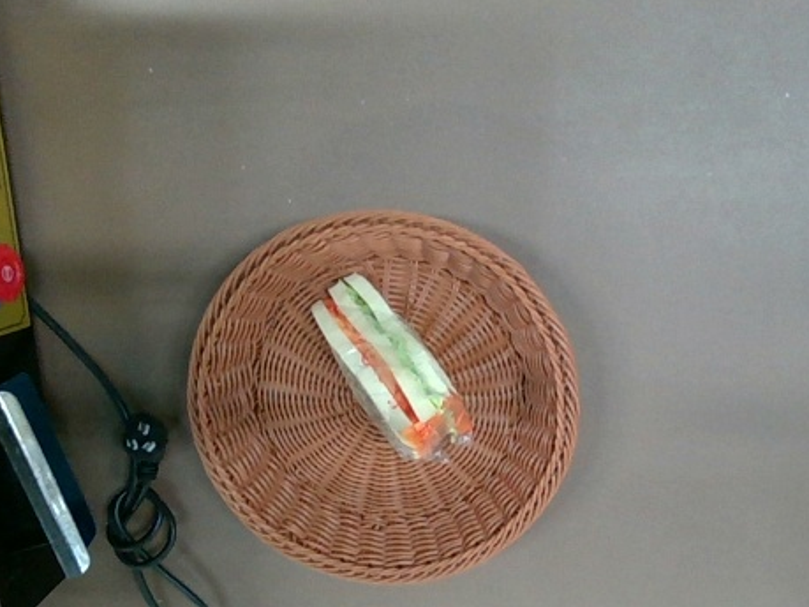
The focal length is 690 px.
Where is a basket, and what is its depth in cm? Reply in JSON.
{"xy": [265, 489], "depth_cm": 55.9}
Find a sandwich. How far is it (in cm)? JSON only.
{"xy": [395, 374], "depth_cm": 44.9}
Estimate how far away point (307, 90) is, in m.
0.502
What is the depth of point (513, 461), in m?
0.550
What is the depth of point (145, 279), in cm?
54.9
